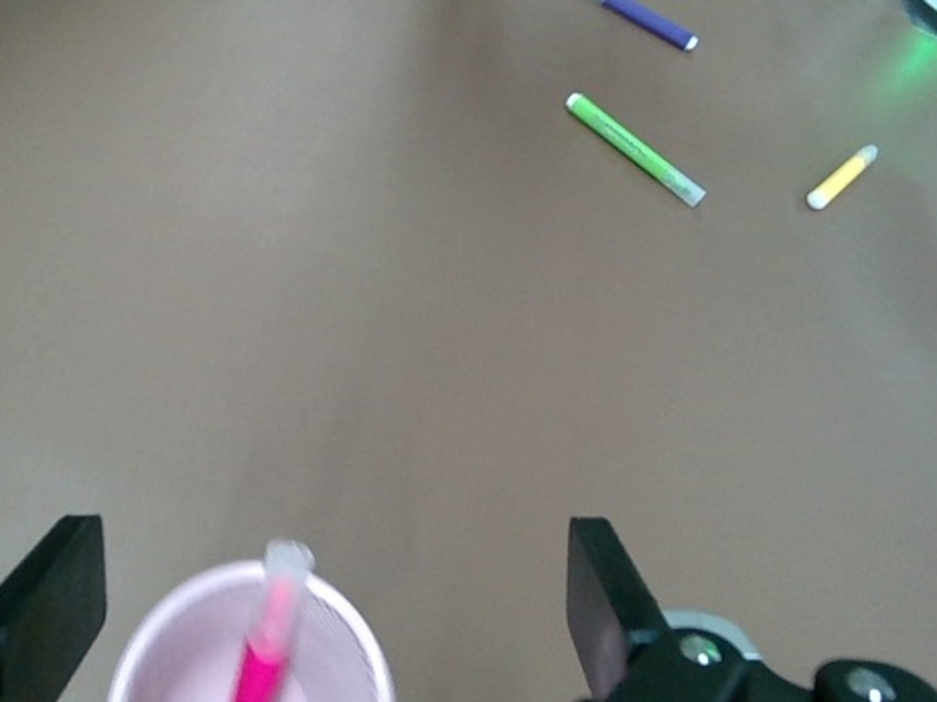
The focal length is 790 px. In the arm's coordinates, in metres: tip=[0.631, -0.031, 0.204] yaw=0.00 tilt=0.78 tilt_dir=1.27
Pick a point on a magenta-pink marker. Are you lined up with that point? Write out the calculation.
Magenta-pink marker: at (268, 648)
Going straight down, the gripper lands at: (251, 651)
Error right in the image: about 0.005 m
Error up in the image: about 0.001 m
Image right, in the arm's axes = (cos(yaw), sin(yaw)) = (cos(0.00), sin(0.00)) = (1.000, 0.000)
Image up, in the arm's axes = (-sin(yaw), cos(yaw)) = (0.000, 1.000)
Move = error right * image right + error up * image up = 0.005 * (1.000, 0.000) + 0.001 * (0.000, 1.000) = (0.005, 0.001) m
New position = tip + move = (0.631, -0.031) + (0.005, 0.001) = (0.636, -0.030) m
Length of the move = sqrt(0.005^2 + 0.001^2) = 0.005 m
Lined up (within 0.02 m)? 0.005 < 0.02, so yes
